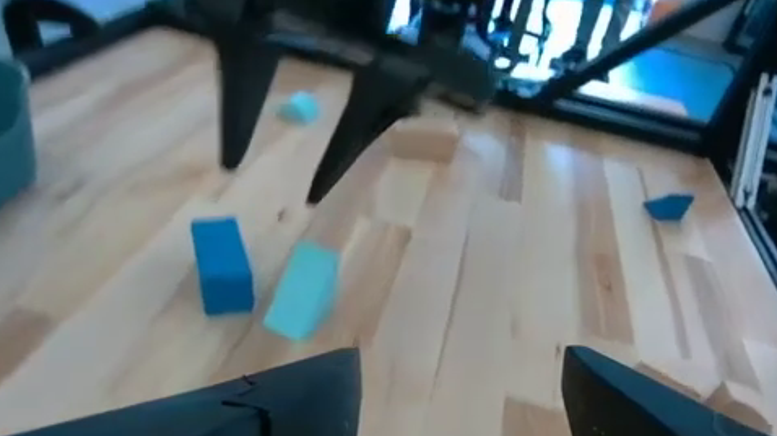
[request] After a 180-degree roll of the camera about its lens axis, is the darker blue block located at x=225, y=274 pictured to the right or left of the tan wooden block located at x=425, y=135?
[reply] right
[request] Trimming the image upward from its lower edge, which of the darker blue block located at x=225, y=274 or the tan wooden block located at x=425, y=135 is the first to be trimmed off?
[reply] the darker blue block
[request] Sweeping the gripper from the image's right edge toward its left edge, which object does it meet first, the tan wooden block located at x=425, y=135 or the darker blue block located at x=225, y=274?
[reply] the tan wooden block
